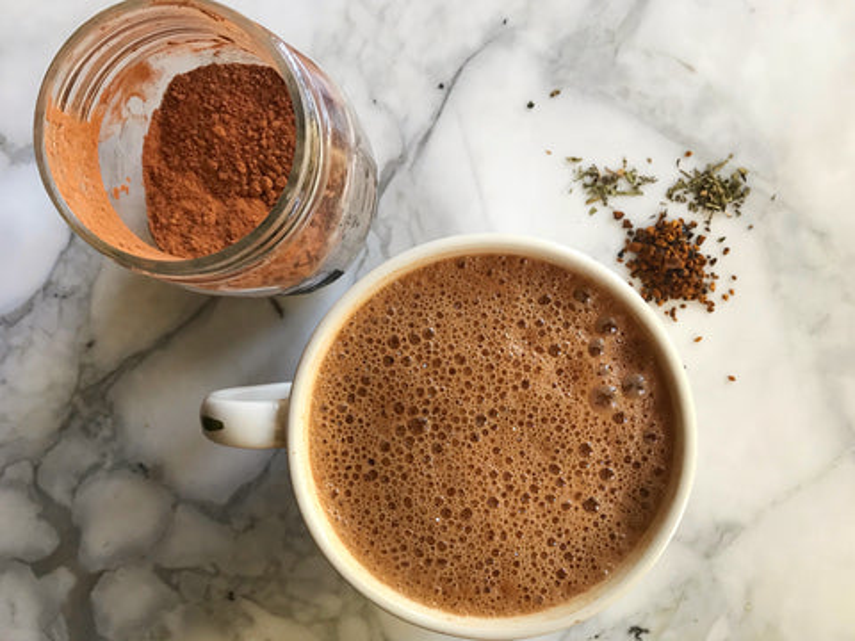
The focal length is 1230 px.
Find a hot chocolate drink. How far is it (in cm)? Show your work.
Pixel: (490, 433)
Edge pixels: (312, 412), (672, 458)
Size in the image = √((672 − 312)² + (458 − 412)²) = 363 px
Physical size ≈ 8.5 cm
Distance from the camera = focal length × physical size / size in the image = 1230 × 8.5 / 363 = 28.8 cm
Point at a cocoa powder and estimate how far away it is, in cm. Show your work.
Pixel: (216, 155)
Edge pixels: (177, 255), (253, 64)
Size in the image = √((253 − 177)² + (255 − 64)²) = 206 px
Physical size ≈ 4.9 cm
Distance from the camera = focal length × physical size / size in the image = 1230 × 4.9 / 206 = 29.3 cm
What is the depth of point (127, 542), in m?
0.333
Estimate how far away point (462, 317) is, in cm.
28.7
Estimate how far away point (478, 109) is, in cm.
33.1
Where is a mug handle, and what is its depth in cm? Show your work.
Pixel: (246, 415)
Edge pixels: (202, 421), (287, 412)
Size in the image = √((287 − 202)² + (421 − 412)²) = 85 px
Physical size ≈ 1.9 cm
Distance from the camera = focal length × physical size / size in the image = 1230 × 1.9 / 85 = 27.5 cm
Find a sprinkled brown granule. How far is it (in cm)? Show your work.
Pixel: (670, 262)
Edge pixels: (626, 221), (715, 307)
Size in the image = √((715 − 626)² + (307 − 221)²) = 124 px
Physical size ≈ 3.3 cm
Distance from the camera = focal length × physical size / size in the image = 1230 × 3.3 / 124 = 32.7 cm
